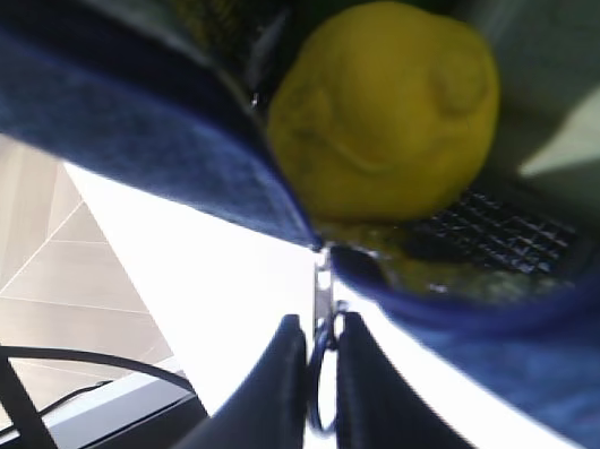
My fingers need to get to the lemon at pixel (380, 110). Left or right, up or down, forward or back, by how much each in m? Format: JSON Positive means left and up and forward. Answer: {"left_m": -0.015, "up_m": 0.047, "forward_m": 0.025}
